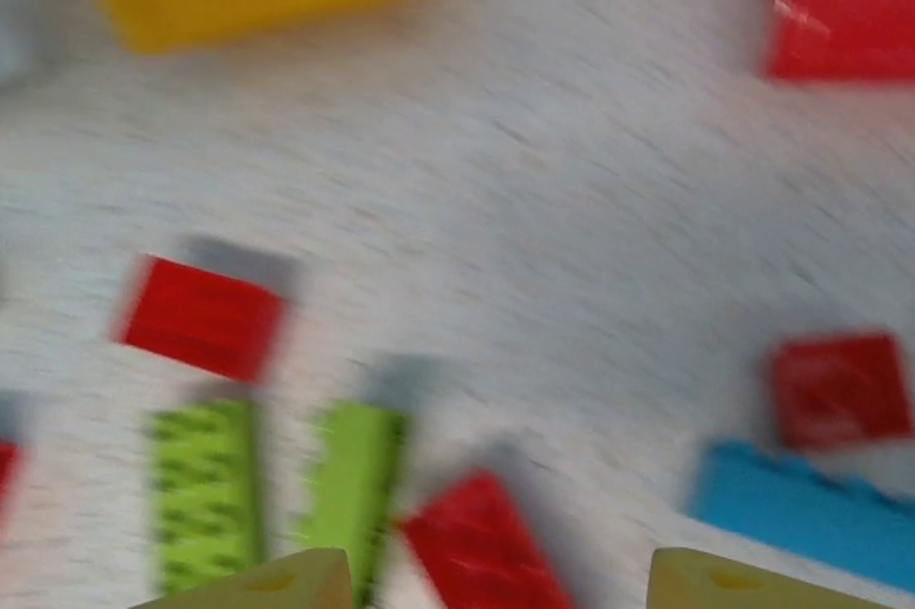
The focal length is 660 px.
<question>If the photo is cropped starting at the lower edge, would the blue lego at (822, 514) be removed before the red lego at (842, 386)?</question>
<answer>Yes</answer>
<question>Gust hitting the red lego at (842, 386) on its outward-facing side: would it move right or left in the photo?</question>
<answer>Left</answer>
